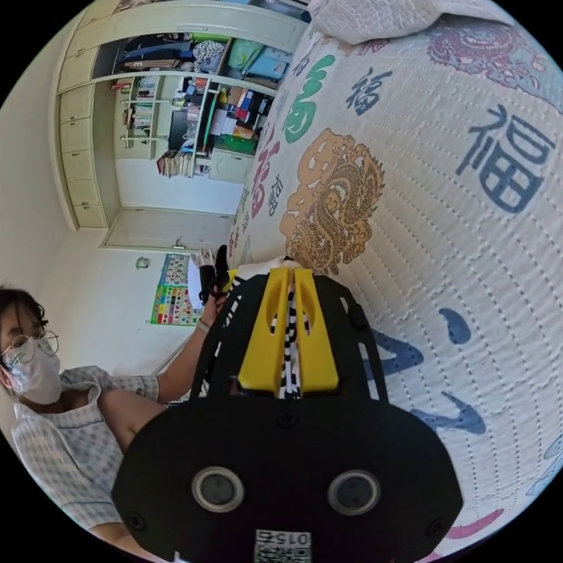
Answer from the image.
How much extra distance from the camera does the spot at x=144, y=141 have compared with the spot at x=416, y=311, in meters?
1.49
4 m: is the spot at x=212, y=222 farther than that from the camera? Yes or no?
no
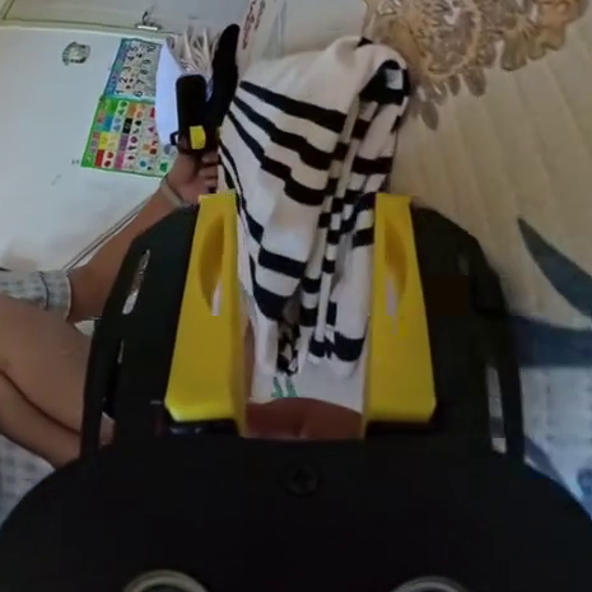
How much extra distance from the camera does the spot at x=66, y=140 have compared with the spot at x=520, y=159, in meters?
1.55
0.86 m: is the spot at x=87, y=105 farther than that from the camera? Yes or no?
yes
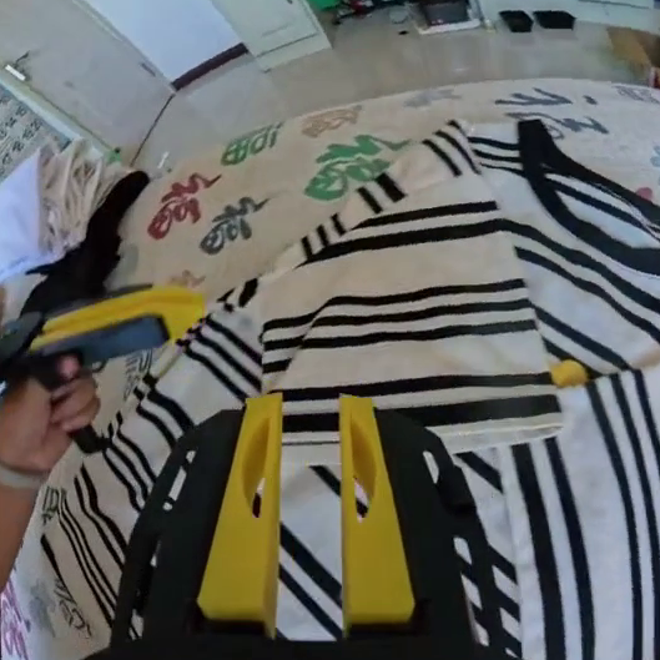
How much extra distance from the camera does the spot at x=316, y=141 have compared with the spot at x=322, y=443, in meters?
0.17
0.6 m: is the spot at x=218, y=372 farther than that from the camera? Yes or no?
no
